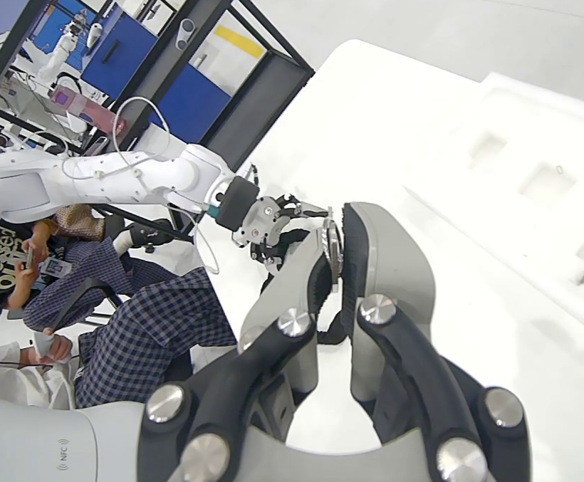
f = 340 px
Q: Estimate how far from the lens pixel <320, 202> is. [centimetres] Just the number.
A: 62.8
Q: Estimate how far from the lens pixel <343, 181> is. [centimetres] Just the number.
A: 60.6
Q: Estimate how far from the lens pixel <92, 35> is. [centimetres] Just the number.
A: 199.7
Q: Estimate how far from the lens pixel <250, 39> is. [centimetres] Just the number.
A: 241.1
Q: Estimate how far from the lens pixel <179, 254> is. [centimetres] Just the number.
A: 208.5
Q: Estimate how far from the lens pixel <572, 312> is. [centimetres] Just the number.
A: 29.1
